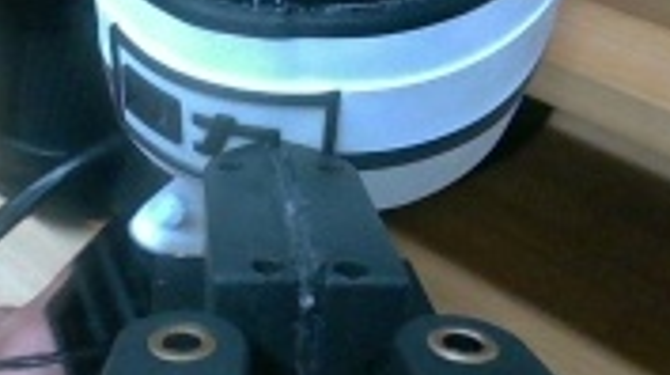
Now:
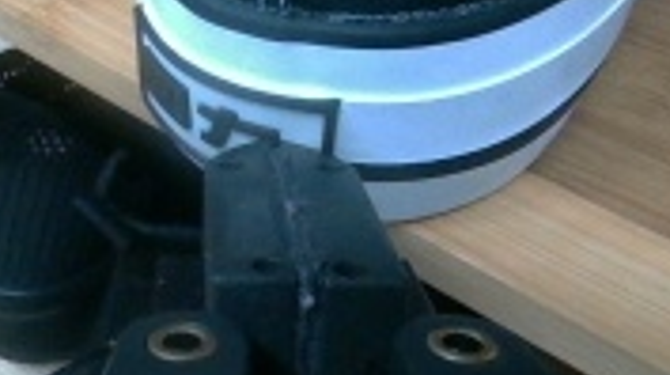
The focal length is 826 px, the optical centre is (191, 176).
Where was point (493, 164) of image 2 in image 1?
moved
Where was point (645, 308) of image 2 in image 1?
hidden
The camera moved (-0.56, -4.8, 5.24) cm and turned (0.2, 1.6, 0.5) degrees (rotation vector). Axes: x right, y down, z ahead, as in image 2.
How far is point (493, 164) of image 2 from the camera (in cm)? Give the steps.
Match in image 1: it moved, so can't triangulate
Estimated depth ≈ 11.5 cm
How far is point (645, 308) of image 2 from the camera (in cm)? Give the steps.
Match in image 1: hidden, so can't triangulate
Estimated depth ≈ 10.4 cm
